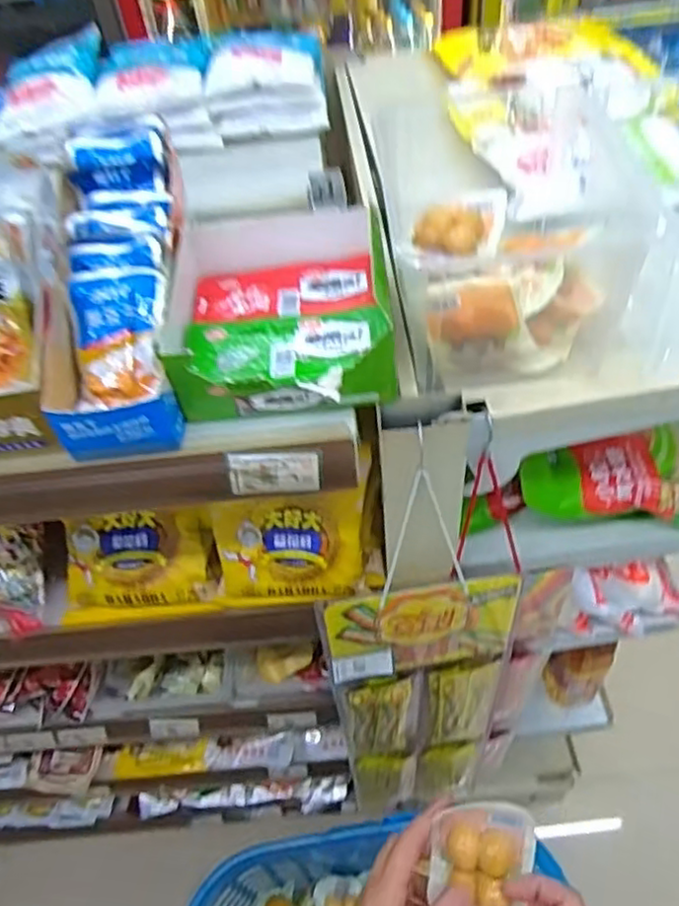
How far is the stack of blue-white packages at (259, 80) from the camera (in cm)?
73.4
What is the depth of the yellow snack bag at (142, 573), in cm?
62.8
